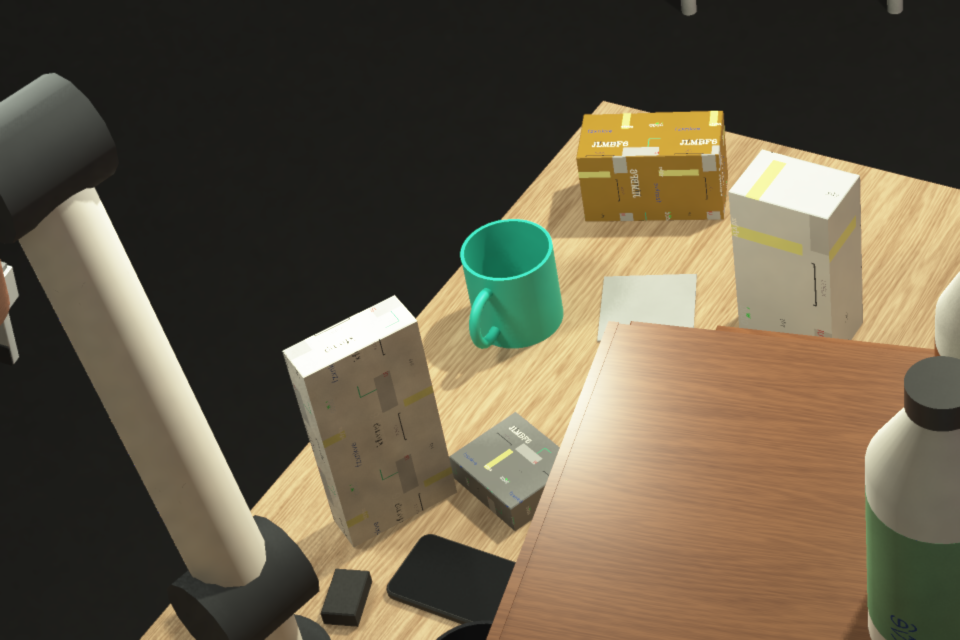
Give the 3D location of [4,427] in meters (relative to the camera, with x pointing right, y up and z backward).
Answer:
(-0.759, -0.172, -3.086)

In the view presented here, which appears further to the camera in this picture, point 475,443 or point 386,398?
point 475,443

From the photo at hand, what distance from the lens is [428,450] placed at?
1.601 m

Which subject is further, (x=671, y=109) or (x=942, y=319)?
(x=671, y=109)

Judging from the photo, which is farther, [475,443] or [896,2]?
[896,2]

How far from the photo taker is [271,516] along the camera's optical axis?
1660mm

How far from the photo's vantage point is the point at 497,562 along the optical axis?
5.166 feet

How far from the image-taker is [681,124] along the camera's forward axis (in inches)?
72.53

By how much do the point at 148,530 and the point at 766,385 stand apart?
1994mm

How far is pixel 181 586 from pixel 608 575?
0.554 metres

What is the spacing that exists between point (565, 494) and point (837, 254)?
70.9cm

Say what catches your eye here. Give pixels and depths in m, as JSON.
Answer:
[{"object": "mug", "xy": [516, 298], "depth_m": 1.726}]

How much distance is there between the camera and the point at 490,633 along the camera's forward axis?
915mm

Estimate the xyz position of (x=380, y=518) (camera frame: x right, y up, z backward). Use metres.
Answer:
(-0.083, -0.166, -1.617)

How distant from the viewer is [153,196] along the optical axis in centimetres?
347.3

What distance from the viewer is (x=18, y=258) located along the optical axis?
340.0 cm

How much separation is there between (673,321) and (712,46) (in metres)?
1.880

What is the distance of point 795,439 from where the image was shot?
977 mm
